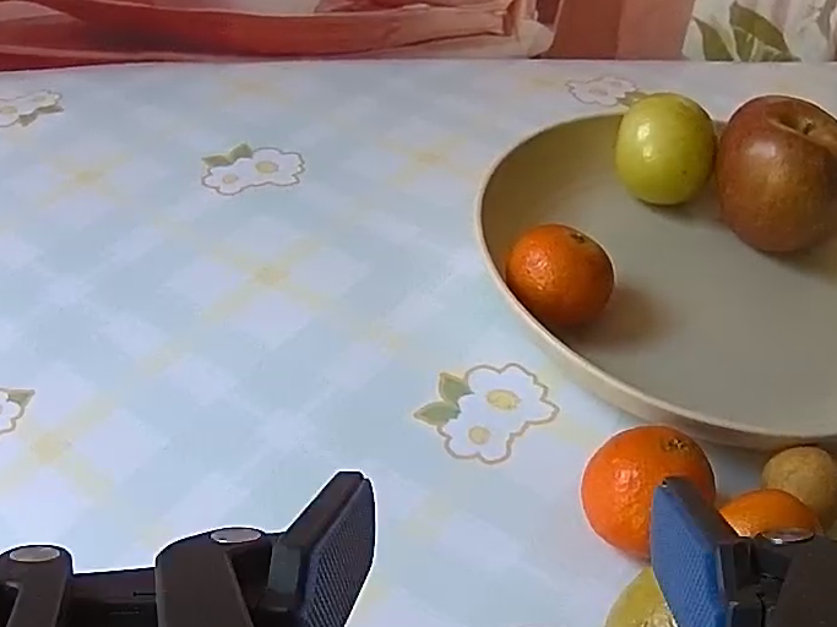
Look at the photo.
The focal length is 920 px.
If this photo were cropped to just its right half, would most of the green apple seen at (x=664, y=142) survive the crop?

yes

Is it false that the red apple seen at (x=787, y=159) sits left of the photo's centre?

yes

